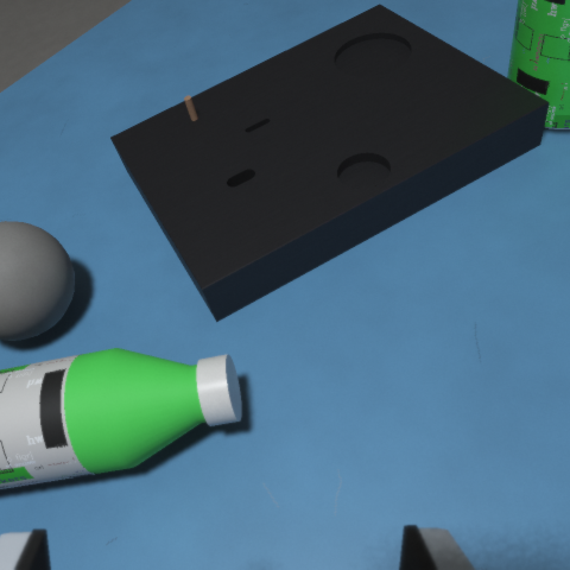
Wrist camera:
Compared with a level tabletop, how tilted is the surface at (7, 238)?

23°.

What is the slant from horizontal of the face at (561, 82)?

90°.

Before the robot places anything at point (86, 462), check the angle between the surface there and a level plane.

79°.

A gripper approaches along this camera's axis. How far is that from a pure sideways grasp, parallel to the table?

51°.

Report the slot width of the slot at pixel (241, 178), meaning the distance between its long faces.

9mm.

